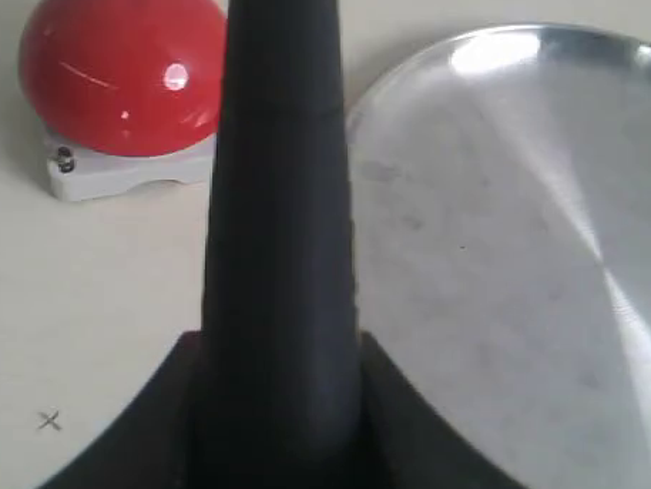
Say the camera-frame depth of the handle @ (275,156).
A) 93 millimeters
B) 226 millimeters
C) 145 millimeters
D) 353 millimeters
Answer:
A
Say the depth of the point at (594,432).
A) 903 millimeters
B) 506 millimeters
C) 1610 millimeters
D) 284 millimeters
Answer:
D
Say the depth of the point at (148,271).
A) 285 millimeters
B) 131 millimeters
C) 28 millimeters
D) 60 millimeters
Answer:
A
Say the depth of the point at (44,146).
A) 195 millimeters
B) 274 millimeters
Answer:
B
